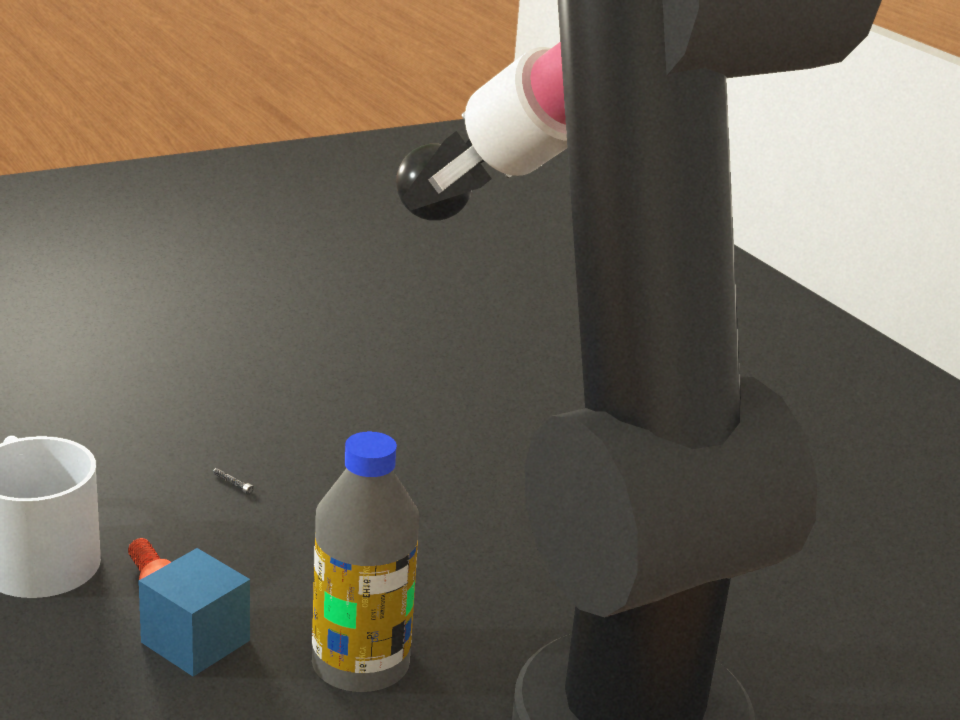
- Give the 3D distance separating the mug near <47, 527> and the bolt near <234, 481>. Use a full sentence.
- The distance of the mug near <47, 527> from the bolt near <234, 481> is about 18.1 centimeters.
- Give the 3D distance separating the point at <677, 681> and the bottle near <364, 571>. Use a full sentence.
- The distance of the point at <677, 681> from the bottle near <364, 571> is about 19.4 centimeters.
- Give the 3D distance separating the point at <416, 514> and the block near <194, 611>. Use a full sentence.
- The distance of the point at <416, 514> from the block near <194, 611> is about 14.8 centimeters.
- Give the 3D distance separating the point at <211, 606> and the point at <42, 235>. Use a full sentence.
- The distance of the point at <211, 606> from the point at <42, 235> is about 69.1 centimeters.
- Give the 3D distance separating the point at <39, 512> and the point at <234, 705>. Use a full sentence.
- The distance of the point at <39, 512> from the point at <234, 705> is about 18.0 centimeters.
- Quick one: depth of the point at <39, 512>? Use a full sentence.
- The picture puts the point at <39, 512> at a depth of 96.4 centimeters.
